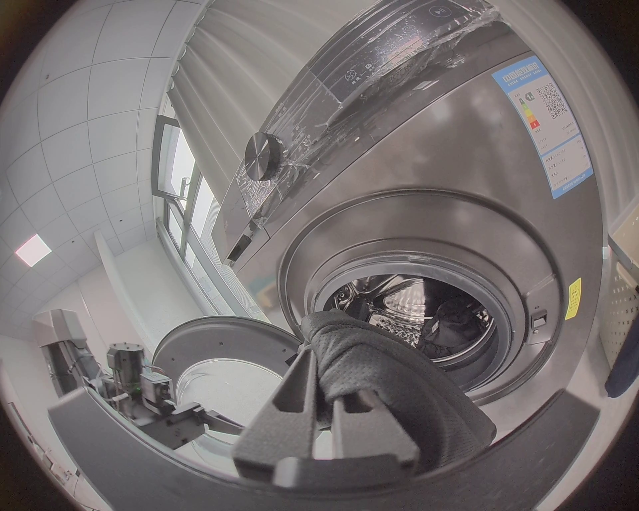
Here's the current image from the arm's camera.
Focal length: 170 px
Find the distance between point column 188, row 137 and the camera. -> 1.054 m
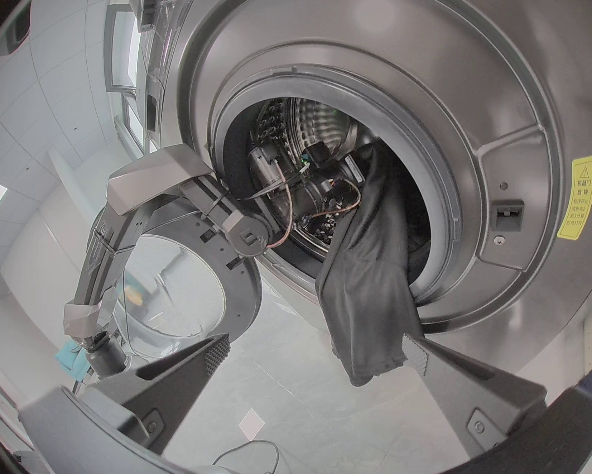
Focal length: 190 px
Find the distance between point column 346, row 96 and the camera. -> 0.093 m
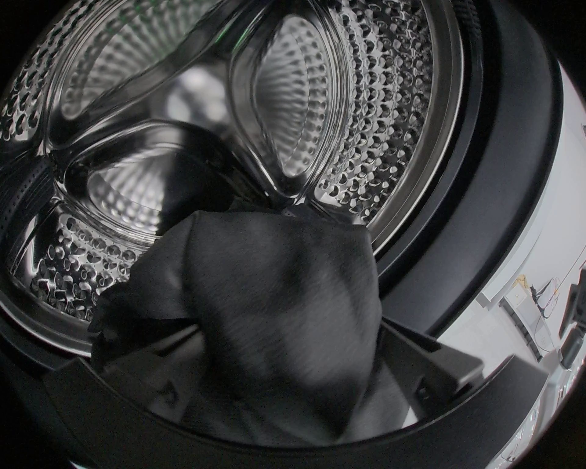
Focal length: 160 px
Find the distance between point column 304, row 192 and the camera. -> 0.329 m
